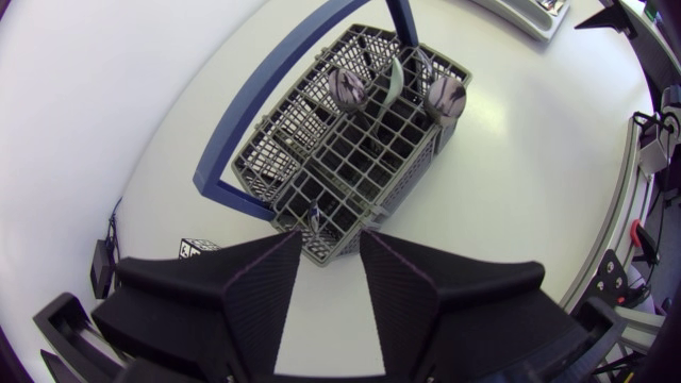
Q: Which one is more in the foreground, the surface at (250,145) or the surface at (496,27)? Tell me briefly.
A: Going with the surface at (250,145).
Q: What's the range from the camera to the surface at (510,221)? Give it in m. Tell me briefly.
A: About 0.233 m from the camera.
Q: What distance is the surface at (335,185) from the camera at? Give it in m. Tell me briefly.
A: Roughly 0.200 m from the viewpoint.
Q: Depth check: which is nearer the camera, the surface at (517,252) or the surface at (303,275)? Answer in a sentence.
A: It's the surface at (517,252).
